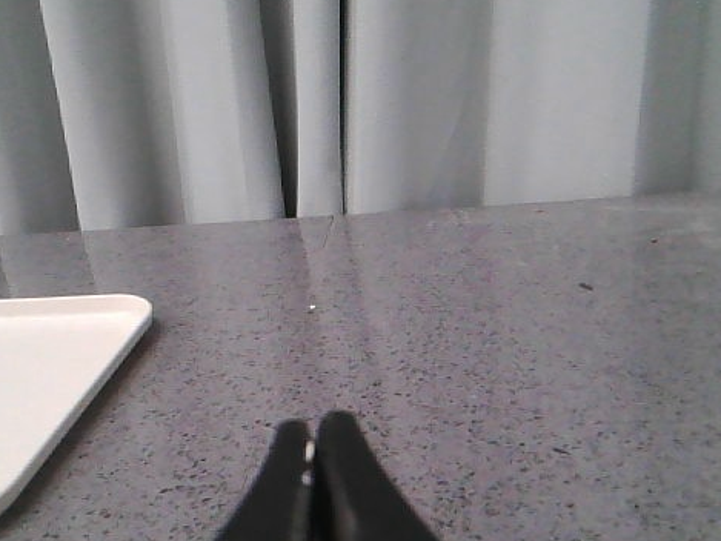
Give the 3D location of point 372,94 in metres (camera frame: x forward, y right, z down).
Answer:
(0.612, 0.010, -0.142)

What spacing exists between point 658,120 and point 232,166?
34.7cm

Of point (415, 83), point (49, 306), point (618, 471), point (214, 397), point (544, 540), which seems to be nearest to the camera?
point (544, 540)

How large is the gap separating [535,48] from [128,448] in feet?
1.523

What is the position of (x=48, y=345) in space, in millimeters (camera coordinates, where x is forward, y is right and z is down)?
(424, -179, 43)

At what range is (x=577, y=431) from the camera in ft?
1.031

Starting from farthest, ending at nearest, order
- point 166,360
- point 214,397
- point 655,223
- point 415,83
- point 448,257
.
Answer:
point 415,83, point 655,223, point 448,257, point 166,360, point 214,397

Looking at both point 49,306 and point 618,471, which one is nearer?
point 618,471

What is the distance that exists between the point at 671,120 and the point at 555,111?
0.090m

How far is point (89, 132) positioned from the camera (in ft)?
2.099

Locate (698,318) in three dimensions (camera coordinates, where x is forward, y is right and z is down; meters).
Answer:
(0.406, 0.174, 0.025)

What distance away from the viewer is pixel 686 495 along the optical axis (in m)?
0.273

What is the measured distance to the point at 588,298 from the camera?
440 millimetres

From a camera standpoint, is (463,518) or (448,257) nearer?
(463,518)

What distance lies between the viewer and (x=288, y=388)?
0.363 meters

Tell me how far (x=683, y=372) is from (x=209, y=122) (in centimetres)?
42.7

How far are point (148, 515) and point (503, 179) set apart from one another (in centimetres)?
47.9

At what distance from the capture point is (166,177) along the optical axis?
0.682 meters

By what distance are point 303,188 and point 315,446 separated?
55.6 centimetres

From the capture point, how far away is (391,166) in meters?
0.637

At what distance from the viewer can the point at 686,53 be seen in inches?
24.26

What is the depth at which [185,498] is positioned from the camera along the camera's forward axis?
0.940ft

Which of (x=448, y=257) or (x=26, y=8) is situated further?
(x=26, y=8)
